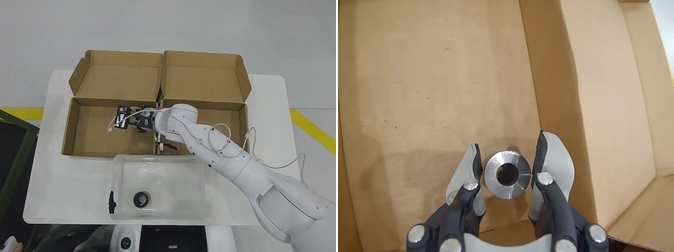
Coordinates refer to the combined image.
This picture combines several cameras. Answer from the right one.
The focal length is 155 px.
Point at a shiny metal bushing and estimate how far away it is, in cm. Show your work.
Position in the image: (521, 175)
Edges: (490, 157), (524, 191)
Size in pixels = √((524 - 490)² + (191 - 157)²) = 48 px
Real size ≈ 3.6 cm
Distance from the camera = focal length · real size / size in pixels = 155 · 3.6 / 48 = 11.6 cm
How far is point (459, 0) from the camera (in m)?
0.167
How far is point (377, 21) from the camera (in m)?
0.146
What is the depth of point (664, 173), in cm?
24.5
